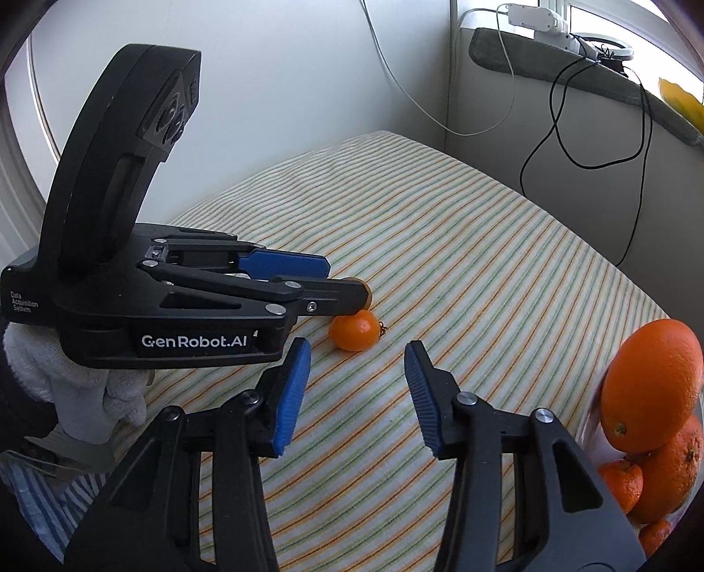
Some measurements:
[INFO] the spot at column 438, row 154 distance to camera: 30.3 cm
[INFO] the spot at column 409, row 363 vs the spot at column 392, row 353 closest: The spot at column 409, row 363
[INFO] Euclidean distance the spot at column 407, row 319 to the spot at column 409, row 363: 6.2 cm
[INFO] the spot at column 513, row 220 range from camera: 21.3 cm
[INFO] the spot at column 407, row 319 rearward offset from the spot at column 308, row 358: 5.3 cm
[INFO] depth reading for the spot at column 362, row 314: 14.7 cm
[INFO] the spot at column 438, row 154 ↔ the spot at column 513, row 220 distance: 14.2 cm
